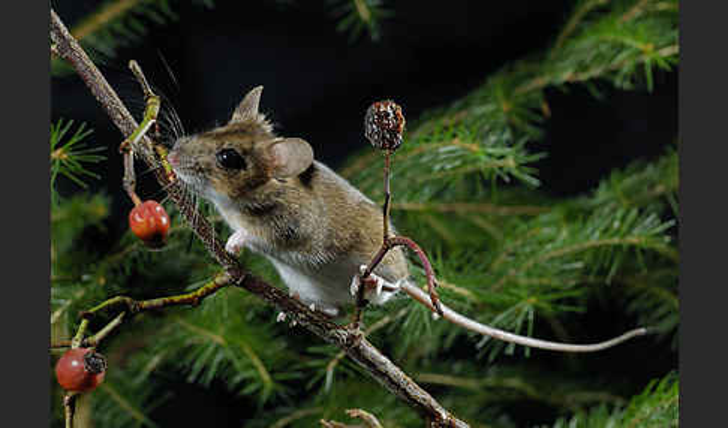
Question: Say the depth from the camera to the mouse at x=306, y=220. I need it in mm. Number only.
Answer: 358

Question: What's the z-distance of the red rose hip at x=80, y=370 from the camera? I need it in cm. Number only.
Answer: 28.1

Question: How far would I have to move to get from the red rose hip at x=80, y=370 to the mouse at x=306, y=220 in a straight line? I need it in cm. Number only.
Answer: 9.7

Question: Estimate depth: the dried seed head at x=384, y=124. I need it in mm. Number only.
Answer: 282

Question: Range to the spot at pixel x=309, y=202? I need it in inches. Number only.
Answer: 14.0

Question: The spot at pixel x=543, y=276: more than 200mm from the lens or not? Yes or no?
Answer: Yes

